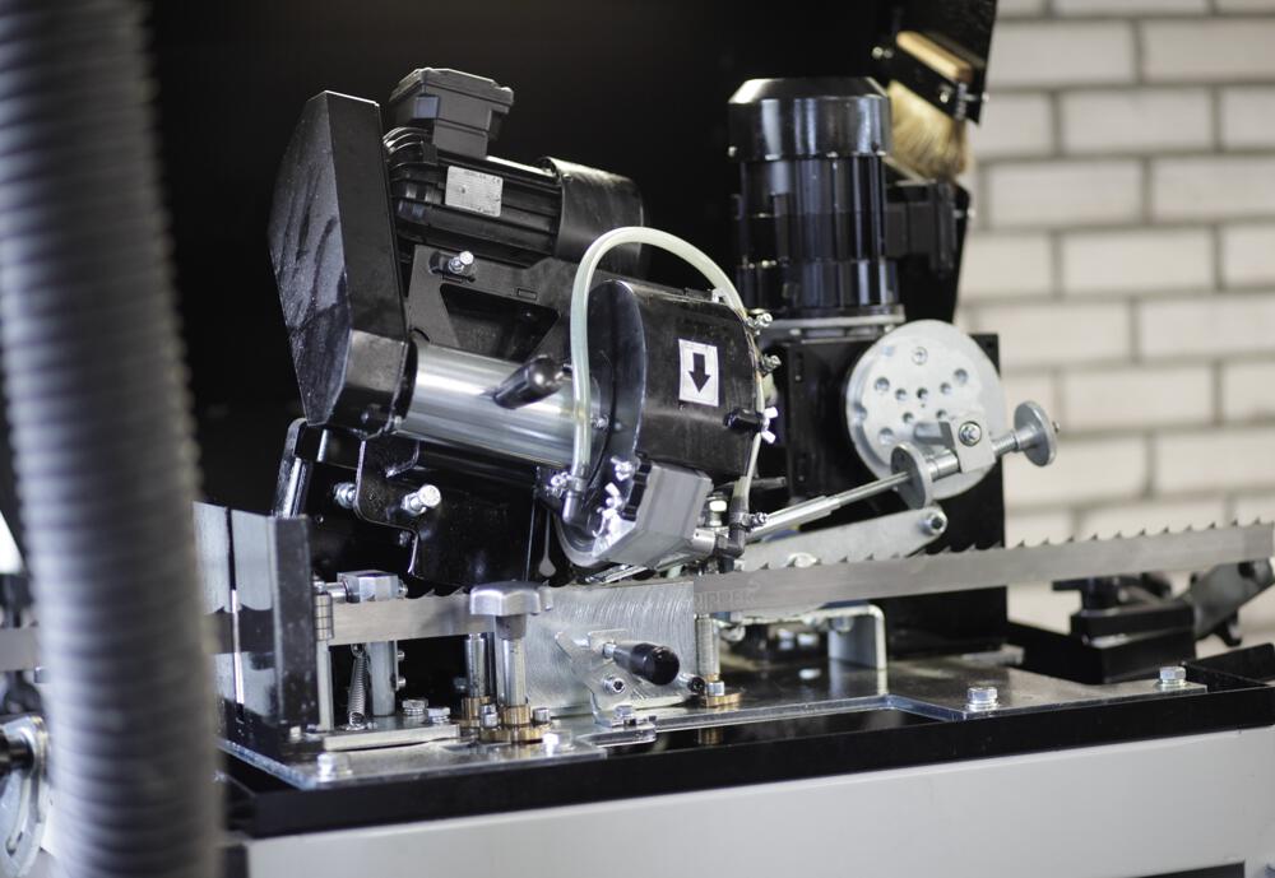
The black plastic cap at pixel (808, 119) — real length in centimetres? A rough figure will do. Say it as you would aloud.

Twelve centimetres

In the real world, how wide is the silver cylinder at pixel (478, 413) in centimetres? A rough figure will do. Say it as you would aloud.

Six centimetres

longest dimension the metal spring at pixel (357, 690)
Give it in centimetres. A rough figure will do. Say it as you would aloud.

Six centimetres

I need the width of the metal spring at pixel (357, 690). Give it in centimetres. A rough figure will do. Say it as you would aloud.

One centimetre

Tell me the width of the perforated metal disc in the real world. Give it in centimetres. A rough figure will do. Say it as you would aloud.

Twelve centimetres

